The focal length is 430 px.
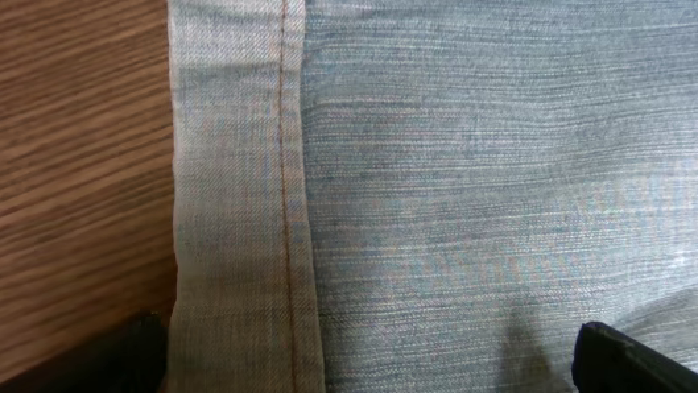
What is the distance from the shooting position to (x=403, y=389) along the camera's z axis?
0.117 meters

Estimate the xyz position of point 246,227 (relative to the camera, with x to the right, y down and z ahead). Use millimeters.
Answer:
(-28, 9, 121)

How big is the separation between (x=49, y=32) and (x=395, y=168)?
0.115 m

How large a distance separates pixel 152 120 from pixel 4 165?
4.4 cm

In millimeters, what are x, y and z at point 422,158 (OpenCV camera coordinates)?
(22, -11, 125)

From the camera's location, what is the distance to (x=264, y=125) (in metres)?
0.124

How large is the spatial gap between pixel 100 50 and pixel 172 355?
95mm

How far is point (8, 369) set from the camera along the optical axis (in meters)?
0.128

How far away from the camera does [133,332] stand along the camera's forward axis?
87mm

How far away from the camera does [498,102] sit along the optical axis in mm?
128

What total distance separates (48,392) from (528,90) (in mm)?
133

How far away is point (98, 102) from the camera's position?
13.5cm

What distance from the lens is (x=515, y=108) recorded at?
0.420 feet

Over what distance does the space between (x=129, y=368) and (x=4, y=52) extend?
0.111 m

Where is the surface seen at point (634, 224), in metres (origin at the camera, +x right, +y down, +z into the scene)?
(0.087, 0.009, 0.125)

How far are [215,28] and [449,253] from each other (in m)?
0.093

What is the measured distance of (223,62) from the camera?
12.4 centimetres

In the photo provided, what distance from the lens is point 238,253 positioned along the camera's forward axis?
0.119 m
